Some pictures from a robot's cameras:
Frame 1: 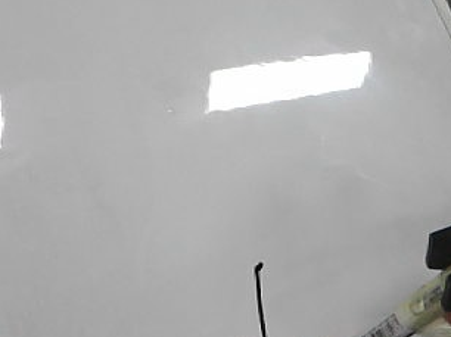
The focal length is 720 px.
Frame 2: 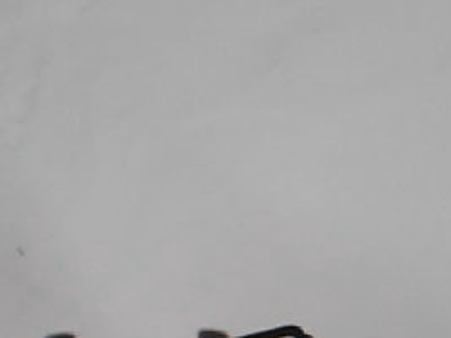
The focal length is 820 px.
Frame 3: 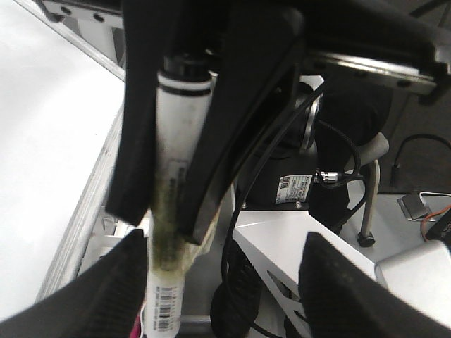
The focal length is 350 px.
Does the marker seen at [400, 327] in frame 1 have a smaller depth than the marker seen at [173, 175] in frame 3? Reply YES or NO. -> NO
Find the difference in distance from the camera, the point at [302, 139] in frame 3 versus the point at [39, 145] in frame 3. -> 5.8 cm
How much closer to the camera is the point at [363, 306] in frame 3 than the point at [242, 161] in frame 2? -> 16.6 cm
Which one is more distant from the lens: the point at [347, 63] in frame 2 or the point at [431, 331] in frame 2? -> the point at [347, 63] in frame 2
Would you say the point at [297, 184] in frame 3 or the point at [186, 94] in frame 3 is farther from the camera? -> the point at [297, 184] in frame 3
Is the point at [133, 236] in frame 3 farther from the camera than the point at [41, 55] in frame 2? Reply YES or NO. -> NO
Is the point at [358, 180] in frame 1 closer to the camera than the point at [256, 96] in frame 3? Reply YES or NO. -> NO
